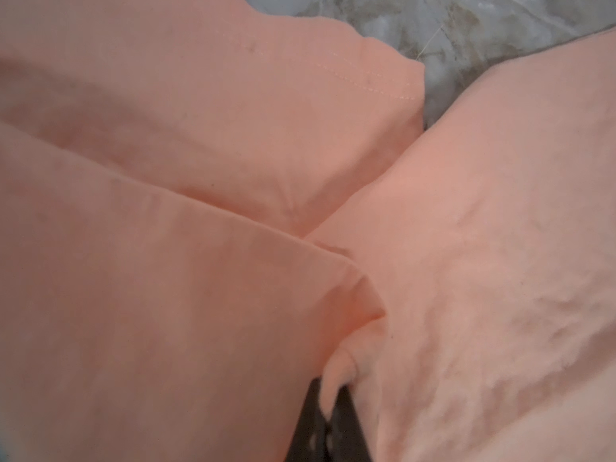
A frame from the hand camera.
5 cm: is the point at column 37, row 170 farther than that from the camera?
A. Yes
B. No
A. Yes
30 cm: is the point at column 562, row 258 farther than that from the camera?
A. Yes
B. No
B. No
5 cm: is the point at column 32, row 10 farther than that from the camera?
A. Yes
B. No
A. Yes
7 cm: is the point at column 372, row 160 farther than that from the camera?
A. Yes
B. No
A. Yes
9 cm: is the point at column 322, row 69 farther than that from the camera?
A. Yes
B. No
A. Yes
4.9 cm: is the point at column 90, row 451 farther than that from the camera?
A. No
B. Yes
B. Yes
